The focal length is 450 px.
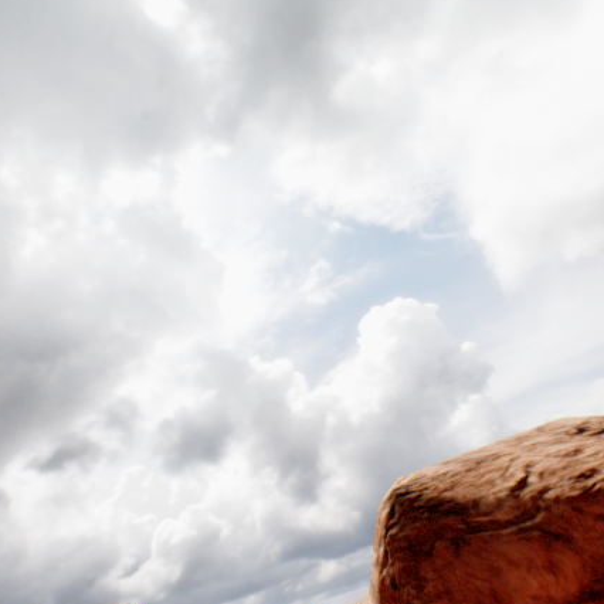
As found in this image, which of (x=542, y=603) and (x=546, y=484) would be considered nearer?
(x=542, y=603)

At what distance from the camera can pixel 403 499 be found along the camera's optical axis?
50.6ft

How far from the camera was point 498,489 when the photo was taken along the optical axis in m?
14.6

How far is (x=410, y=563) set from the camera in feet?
46.7

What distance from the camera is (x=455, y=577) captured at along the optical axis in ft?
43.5

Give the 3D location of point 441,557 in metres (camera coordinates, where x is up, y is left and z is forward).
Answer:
(-7.35, -3.88, 13.71)

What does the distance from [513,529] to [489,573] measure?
1.36m

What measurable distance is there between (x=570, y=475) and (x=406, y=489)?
481cm

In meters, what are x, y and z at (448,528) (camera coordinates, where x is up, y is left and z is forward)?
(-6.65, -4.17, 14.01)

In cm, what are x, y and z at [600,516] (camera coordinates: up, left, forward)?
(-559, -763, 1275)

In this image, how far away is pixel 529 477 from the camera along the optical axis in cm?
1487

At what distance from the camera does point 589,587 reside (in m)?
12.3

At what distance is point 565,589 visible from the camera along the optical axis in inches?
481

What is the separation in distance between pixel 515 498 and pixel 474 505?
1158 millimetres

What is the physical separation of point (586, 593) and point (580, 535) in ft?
4.34

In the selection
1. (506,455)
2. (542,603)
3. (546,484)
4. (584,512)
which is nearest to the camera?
(542,603)

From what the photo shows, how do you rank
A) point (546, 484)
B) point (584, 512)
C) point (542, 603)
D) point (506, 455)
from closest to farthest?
point (542, 603)
point (584, 512)
point (546, 484)
point (506, 455)

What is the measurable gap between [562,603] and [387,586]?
190 inches

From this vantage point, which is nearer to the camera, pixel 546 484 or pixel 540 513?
pixel 540 513

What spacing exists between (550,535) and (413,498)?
12.8ft

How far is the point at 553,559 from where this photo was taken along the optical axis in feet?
40.8

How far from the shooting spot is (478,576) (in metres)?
12.9

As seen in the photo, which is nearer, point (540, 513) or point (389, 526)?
point (540, 513)
